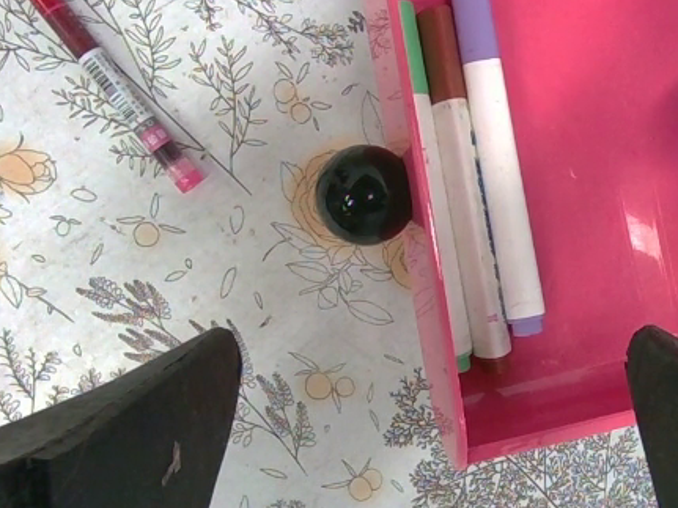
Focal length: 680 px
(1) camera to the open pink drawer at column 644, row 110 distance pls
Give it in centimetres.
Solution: Roughly 23.0 cm.
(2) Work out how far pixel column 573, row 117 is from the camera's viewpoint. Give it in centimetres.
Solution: Looks like 22.8 cm.
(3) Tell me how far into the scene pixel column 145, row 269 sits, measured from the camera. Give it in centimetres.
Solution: Somewhere near 26.8 cm.
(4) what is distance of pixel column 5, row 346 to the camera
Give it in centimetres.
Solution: Approximately 26.0 cm.
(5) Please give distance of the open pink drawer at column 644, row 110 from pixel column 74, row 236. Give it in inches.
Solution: roughly 8.3 in
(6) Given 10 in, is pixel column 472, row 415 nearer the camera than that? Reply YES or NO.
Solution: YES
